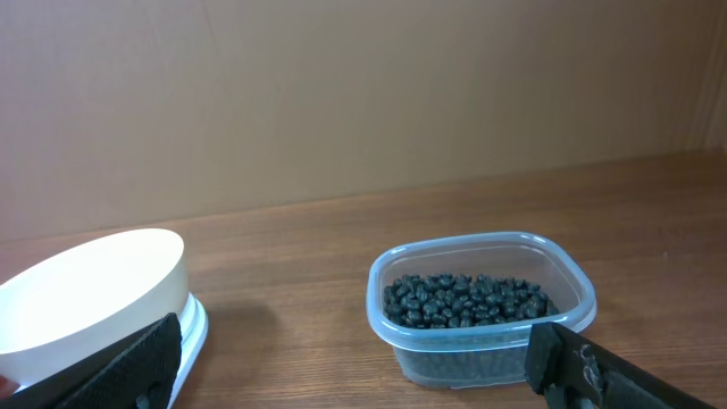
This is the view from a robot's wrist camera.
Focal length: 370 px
1. Quick one: point (86, 24) or point (105, 209), which is farther out from the camera? Tell me briefly.
Point (105, 209) is more distant.
2. Guess how far point (282, 168) is from the lens. Answer in centimetres. No need to be exact. Tell me briefly.
Roughly 62 centimeters.
3. What distance is point (420, 53) from the camera at? Answer in centimetres. No need to be exact. Tell me briefly.
It's roughly 54 centimeters from the lens.
4. Who is nearer to the camera, point (126, 226) or point (431, 111)? Tell me briefly.
The closer one is point (431, 111).
5. depth of point (205, 202)
Answer in centimetres. No need to be exact. Tell me briefly.
It's 66 centimeters away.
